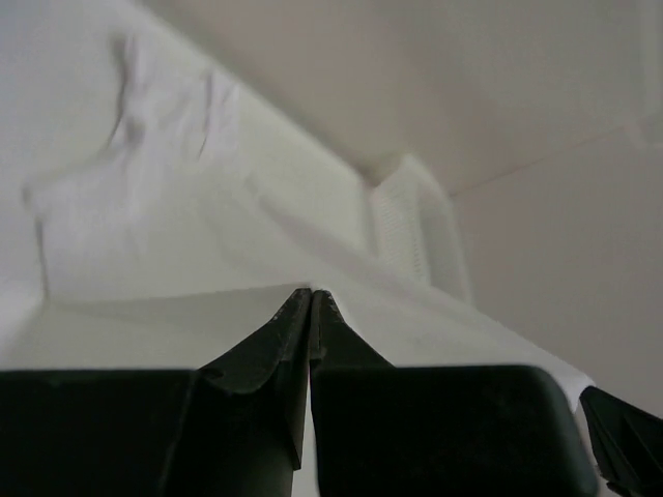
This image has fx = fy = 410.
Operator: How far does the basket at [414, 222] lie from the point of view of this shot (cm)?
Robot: ~101.1 centimeters
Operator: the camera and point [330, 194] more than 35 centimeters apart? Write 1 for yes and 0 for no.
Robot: 1
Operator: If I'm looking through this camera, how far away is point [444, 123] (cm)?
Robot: ~79.5 centimeters
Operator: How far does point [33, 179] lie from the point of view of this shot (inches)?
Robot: ~14.6 inches
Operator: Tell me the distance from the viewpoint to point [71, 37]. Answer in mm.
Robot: ~456 millimeters
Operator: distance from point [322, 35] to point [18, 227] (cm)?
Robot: ~48.2 centimeters
